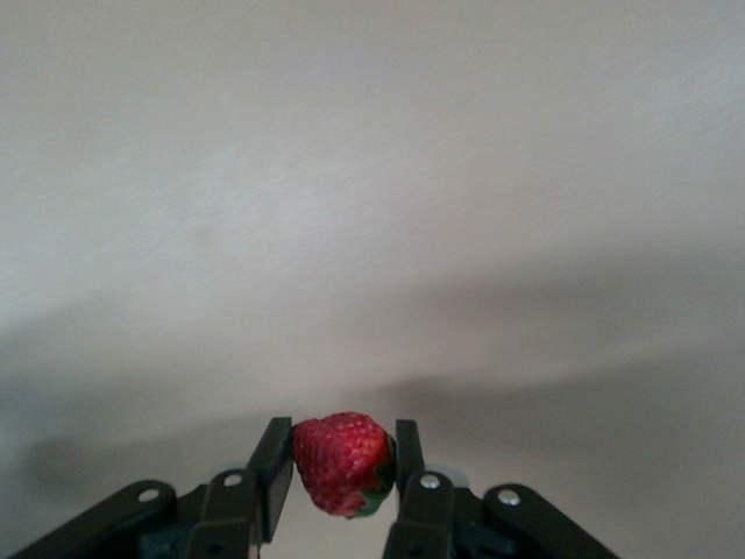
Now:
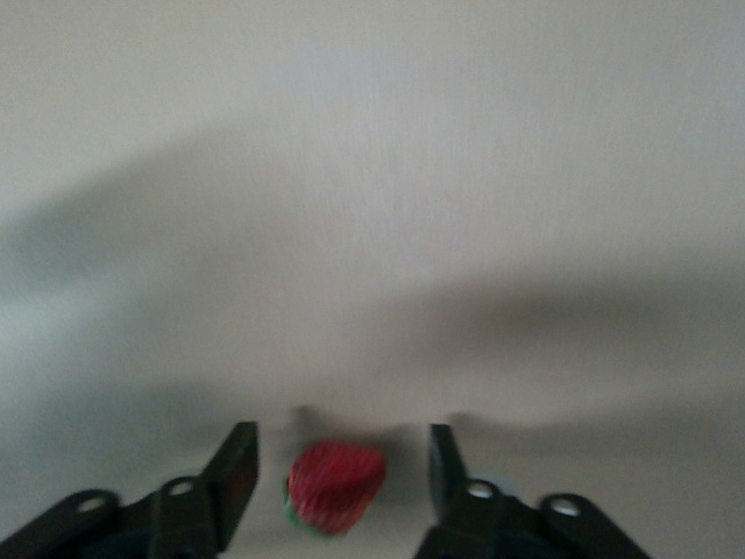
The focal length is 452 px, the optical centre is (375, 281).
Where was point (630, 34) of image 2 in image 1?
[210, 291]
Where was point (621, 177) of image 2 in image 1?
[208, 378]
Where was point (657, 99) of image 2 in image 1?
[226, 333]
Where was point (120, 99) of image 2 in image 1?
out of view
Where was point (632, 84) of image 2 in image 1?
[213, 322]
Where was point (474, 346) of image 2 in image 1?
[128, 477]
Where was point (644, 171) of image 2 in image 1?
[221, 376]
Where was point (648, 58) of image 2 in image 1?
[221, 308]
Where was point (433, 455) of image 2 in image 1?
on the gripper
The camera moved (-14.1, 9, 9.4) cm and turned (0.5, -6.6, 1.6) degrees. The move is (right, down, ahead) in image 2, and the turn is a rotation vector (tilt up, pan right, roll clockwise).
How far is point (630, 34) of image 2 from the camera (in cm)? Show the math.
Same point in image 1: (210, 291)
Lens distortion: small
Corrected for the turn = (210, 291) rotated by (-0.5, 6.6, -1.6) degrees = (267, 298)
Disparity in x = 267 - 630 = -363 px
Pixels from centre = 267 - 375 = -108 px
Depth = (focal length * move right - pixels from centre * move ahead) / disparity = (452 * (-14.1) - (-108) * 9.4) / (-363) = (-6373.2 - (-1015.2)) / (-363) = -5358 / (-363) = 14.8 cm
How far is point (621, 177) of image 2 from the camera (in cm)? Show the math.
Same point in image 1: (208, 378)
Lens distortion: small
Corrected for the turn = (208, 378) rotated by (-0.5, 6.6, -1.6) degrees = (267, 382)
Disparity in x = 267 - 621 = -354 px
Pixels from centre = 267 - 375 = -108 px
Depth = (focal length * move right - pixels from centre * move ahead) / disparity = (452 * (-14.1) - (-108) * 9.4) / (-354) = (-6373.2 - (-1015.2)) / (-354) = -5358 / (-354) = 15.1 cm
